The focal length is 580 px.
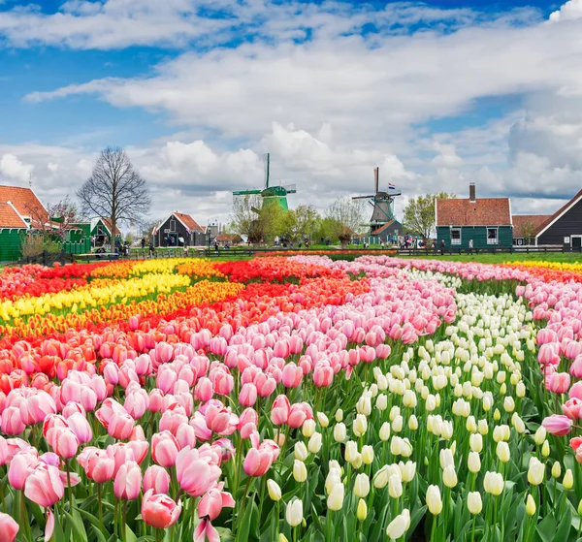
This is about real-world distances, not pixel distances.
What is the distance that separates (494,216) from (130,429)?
195ft

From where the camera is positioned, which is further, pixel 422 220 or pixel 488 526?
pixel 422 220

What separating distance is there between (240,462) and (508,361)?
2.57 m

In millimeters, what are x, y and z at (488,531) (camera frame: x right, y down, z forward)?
(766, 1013, 2240)

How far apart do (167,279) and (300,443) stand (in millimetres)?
10694

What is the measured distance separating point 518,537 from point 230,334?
2.68 meters

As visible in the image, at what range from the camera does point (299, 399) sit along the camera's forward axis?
3.64 meters

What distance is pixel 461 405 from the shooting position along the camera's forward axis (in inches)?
123

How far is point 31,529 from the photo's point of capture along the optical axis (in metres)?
2.30

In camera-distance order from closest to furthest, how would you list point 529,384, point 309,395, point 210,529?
point 210,529, point 309,395, point 529,384

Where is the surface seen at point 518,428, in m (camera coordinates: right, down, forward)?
(1.20, 0.83, 3.05)

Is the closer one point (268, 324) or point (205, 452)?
point (205, 452)

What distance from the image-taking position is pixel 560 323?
4996mm

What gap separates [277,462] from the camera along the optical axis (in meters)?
2.71

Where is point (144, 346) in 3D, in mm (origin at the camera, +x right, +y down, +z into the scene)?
(-1048, 540, 4117)

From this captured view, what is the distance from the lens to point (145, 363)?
346 cm

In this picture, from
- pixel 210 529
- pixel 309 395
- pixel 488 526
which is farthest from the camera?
pixel 309 395

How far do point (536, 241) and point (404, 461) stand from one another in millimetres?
52662

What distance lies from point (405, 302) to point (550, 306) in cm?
248

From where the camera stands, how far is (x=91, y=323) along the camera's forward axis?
228 inches

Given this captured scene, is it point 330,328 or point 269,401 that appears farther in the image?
point 330,328

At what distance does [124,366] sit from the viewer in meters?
3.16

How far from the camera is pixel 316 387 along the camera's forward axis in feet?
12.2
